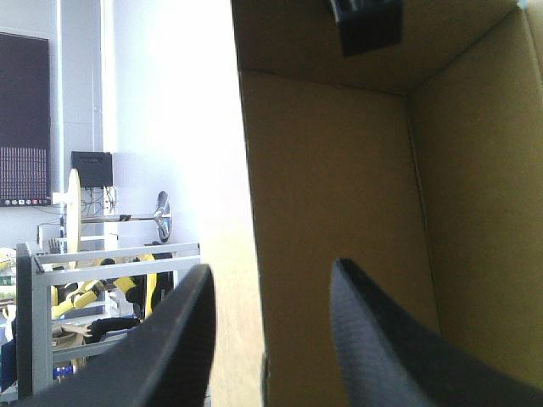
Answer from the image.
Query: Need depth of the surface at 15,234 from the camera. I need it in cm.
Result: 360.2 centimetres.
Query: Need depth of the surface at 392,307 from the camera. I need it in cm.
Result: 9.0 centimetres.
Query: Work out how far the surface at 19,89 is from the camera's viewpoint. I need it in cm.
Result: 379.0 centimetres.
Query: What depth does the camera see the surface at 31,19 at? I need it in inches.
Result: 153.4 inches.
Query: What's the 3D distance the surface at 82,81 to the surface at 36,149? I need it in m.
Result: 0.771 metres.
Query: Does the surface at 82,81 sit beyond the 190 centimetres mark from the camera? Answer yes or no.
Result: Yes.
